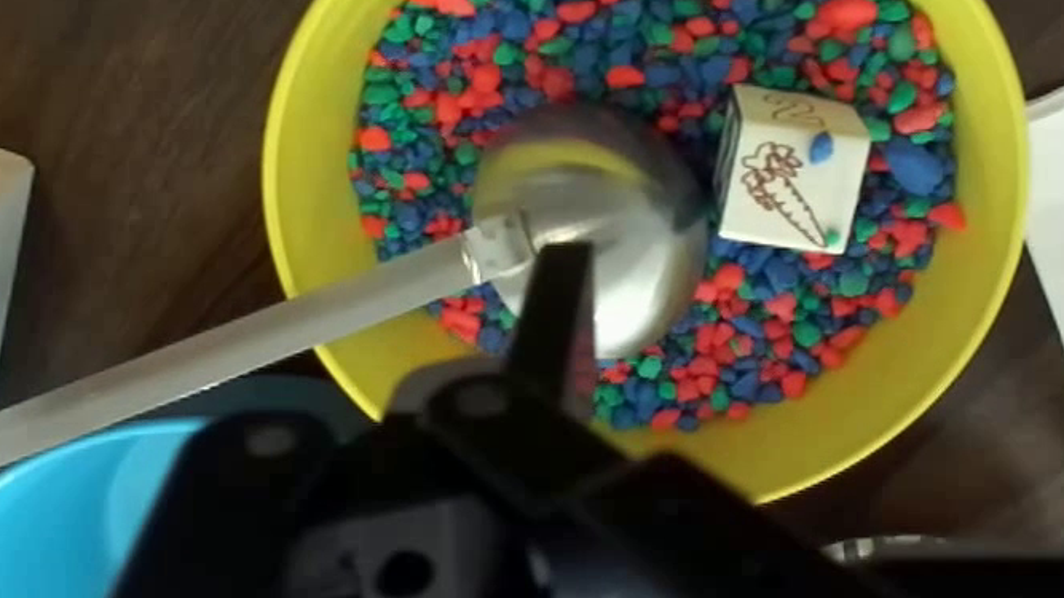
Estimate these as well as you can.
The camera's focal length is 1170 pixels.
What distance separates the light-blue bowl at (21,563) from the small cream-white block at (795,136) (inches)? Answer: 10.1 inches
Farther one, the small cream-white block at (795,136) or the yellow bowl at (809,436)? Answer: The yellow bowl
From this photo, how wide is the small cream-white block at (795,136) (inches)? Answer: 1.3 inches
